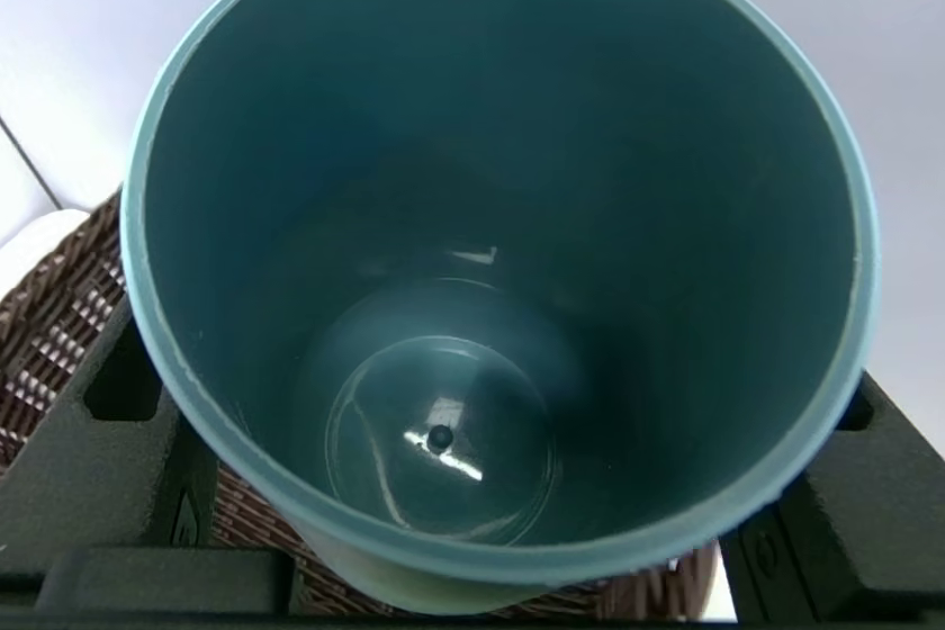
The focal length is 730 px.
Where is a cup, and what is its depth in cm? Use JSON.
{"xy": [491, 156], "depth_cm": 12.7}
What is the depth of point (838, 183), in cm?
7.4
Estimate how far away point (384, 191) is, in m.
0.132
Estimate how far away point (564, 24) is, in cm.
10.4
